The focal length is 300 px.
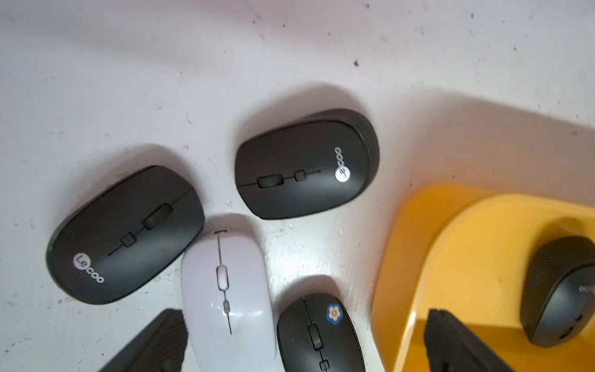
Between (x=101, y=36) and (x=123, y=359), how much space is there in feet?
0.56

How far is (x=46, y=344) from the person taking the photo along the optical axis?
0.22 metres

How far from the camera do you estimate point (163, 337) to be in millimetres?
91

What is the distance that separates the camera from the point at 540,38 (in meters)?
0.21

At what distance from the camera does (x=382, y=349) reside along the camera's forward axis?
0.21 metres

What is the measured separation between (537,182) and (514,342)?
140 mm

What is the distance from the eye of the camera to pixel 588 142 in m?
0.24

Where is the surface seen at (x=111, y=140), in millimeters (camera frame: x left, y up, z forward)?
(118, 28, 189)

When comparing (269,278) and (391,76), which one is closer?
(391,76)

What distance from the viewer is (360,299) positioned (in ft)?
0.81

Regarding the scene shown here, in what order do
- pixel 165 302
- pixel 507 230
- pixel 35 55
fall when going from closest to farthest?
pixel 35 55 < pixel 165 302 < pixel 507 230

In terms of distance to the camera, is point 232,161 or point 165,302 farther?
point 165,302

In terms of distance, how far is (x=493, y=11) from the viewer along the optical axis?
199mm

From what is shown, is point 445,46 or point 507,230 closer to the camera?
point 445,46

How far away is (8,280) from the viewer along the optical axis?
0.668 feet

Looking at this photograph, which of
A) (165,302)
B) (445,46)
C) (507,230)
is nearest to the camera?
(445,46)

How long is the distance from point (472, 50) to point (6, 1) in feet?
0.96

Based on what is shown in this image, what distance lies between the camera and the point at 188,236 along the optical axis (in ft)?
0.63

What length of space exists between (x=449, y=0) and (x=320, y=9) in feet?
0.30

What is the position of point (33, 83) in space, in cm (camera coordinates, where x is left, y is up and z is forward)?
(15.7, 5.7, 17.4)

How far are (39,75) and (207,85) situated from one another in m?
0.10

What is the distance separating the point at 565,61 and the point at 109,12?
1.052 feet

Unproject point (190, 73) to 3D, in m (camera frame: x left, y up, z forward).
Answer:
(0.068, 0.067, 0.184)
